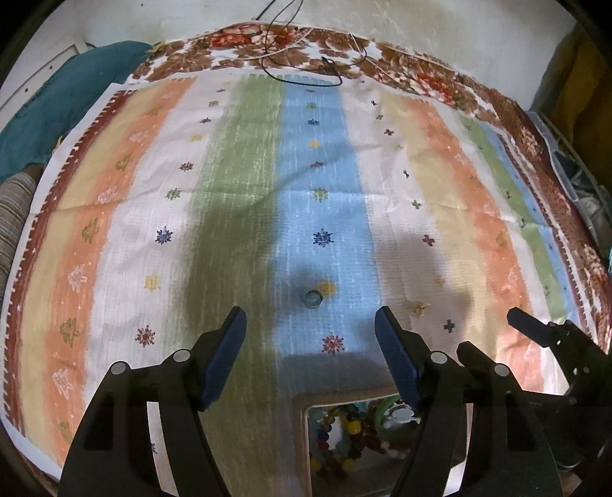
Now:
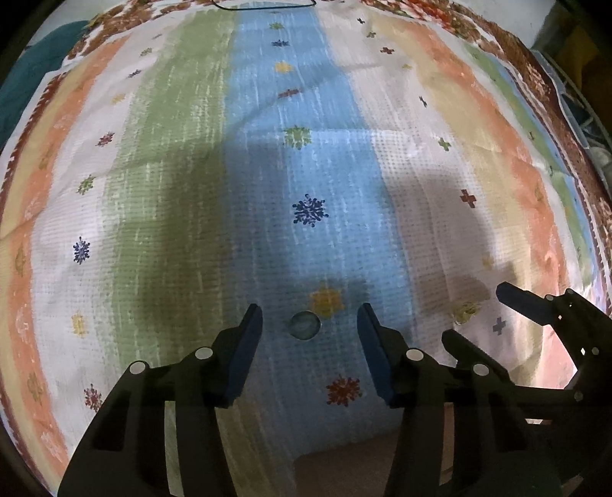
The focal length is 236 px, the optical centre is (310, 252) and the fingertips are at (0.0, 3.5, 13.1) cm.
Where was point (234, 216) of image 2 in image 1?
[279, 234]
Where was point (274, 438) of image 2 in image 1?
[283, 372]
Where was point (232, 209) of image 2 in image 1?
[279, 230]
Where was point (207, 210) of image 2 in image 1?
[263, 228]
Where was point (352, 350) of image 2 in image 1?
[340, 319]
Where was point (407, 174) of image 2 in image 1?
[384, 222]
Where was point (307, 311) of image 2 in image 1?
[316, 291]
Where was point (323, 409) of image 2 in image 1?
[318, 355]
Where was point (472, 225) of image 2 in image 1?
[427, 256]
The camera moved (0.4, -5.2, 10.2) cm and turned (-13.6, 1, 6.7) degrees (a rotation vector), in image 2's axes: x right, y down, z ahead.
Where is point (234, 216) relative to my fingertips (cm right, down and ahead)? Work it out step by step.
Same point in image 1: (279, 234)
Lens distortion: small
Without the rotation = (279, 234) rotated by (13.6, -1, -6.7) degrees = (268, 180)
Shift in y = 180 - 216 = -36 px
Pixels from centre = 180 - 252 = -72 px
Depth = (focal length * move down - pixels from centre * move ahead) / shift = (236 * (-5.2) - (-72) * 10.2) / (-36) = (-1227.2 - (-734.4)) / (-36) = -492.8 / (-36) = 13.7 cm
Right of the camera ~ -4.6 cm
Down from the camera ~ -2.2 cm
From the fingertips = (right, down, depth) - fingertips = (-4.6, -2.2, 13.7) - (0.0, 3.5, 13.1) = (-4.6, -5.7, 0.6) cm
Would the fingertips close on that exact spot? no
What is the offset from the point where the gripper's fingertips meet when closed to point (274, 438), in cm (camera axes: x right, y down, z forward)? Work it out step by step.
Same point in image 1: (283, 372)
Lens distortion: too large to triangulate
Estimated depth ~ 11.1 cm
Right of the camera ~ -2.2 cm
Down from the camera ~ 11.5 cm
From the fingertips = (right, down, depth) - fingertips = (-2.2, 11.5, 11.1) - (0.0, 3.5, 13.1) = (-2.2, 8.0, -2.0) cm
Would the fingertips close on that exact spot? no
